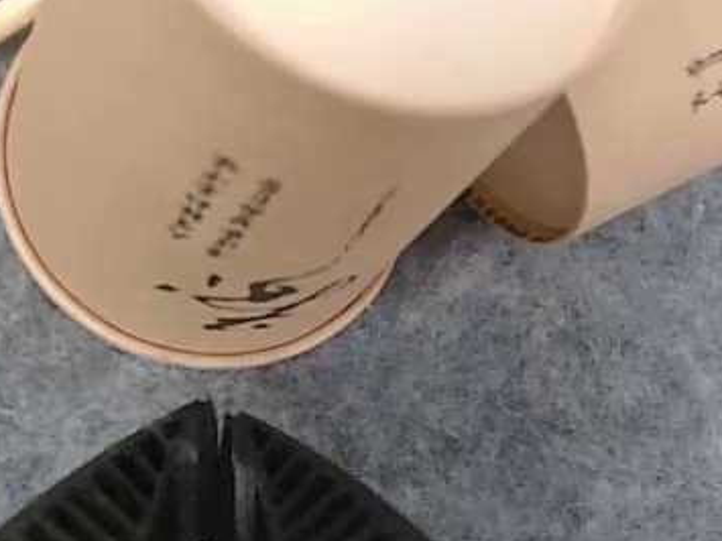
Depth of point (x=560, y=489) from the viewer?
Somewhere near 17.0 cm.
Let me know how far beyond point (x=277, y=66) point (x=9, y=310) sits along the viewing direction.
Close to 6.5 cm.
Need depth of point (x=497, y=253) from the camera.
Point (x=497, y=253) sits about 17.7 cm away.
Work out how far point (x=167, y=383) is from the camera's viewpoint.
That's 15.0 cm.
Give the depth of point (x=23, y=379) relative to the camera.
The depth is 14.2 cm.
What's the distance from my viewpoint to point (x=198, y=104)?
I'd estimate 8.8 cm.
